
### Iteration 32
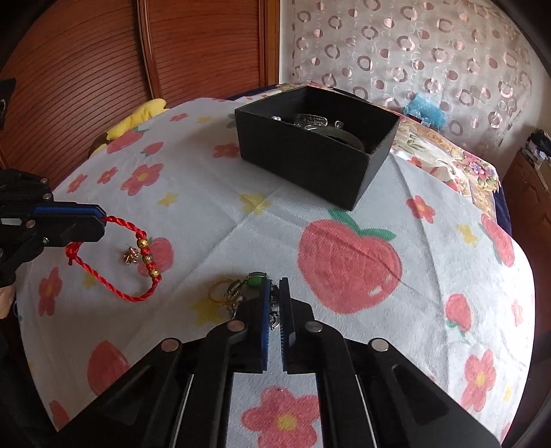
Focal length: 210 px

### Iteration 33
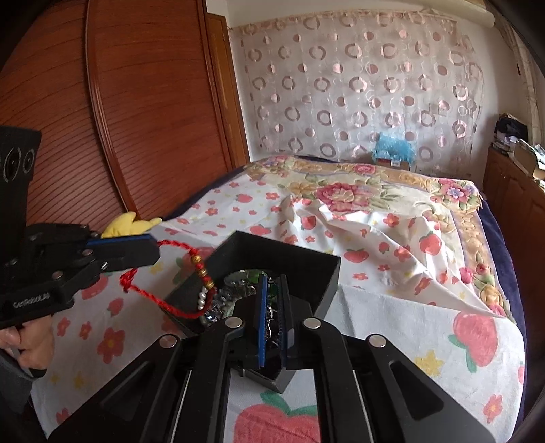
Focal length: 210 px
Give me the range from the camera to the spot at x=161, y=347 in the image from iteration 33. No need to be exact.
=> approx. 60 mm
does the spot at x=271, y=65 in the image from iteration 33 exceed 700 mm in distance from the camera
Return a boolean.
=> true
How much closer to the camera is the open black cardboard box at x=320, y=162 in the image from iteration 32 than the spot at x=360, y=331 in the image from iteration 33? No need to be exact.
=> 25 mm
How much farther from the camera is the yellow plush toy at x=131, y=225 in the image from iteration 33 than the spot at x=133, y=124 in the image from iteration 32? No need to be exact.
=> 103 mm
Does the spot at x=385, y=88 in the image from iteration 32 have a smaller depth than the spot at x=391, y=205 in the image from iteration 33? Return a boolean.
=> false
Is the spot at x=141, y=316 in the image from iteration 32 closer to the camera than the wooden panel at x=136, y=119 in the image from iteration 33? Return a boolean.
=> true
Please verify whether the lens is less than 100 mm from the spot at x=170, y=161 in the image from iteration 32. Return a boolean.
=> false
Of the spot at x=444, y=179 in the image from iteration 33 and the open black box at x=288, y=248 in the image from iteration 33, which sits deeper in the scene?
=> the spot at x=444, y=179 in the image from iteration 33
